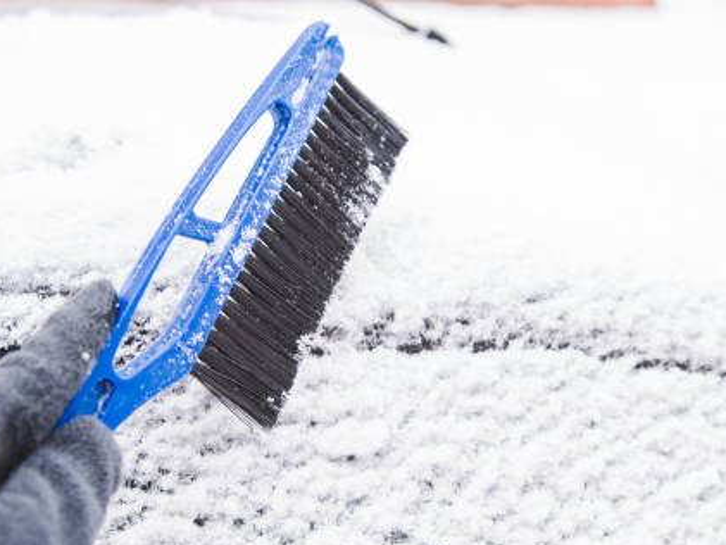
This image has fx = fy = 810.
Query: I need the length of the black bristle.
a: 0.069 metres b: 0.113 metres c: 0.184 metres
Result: c
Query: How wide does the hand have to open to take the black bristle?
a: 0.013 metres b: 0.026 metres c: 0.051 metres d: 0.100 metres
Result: c
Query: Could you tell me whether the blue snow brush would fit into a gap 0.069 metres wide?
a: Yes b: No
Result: b
